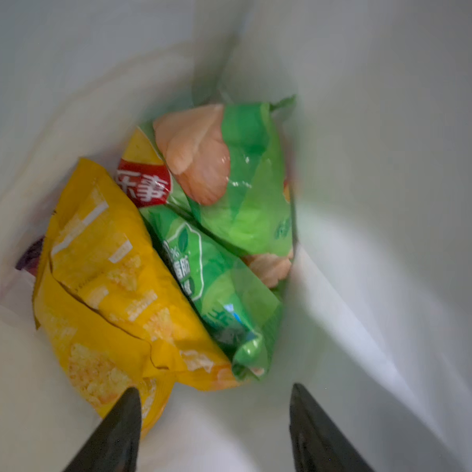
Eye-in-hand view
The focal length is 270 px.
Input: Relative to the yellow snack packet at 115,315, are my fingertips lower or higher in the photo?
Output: Lower.
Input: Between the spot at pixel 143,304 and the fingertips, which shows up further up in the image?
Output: The spot at pixel 143,304.
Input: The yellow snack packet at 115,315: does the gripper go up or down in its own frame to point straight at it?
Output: Down.
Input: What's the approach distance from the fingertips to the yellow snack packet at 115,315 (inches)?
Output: 2.8 inches.
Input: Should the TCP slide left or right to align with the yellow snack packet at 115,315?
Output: Left.
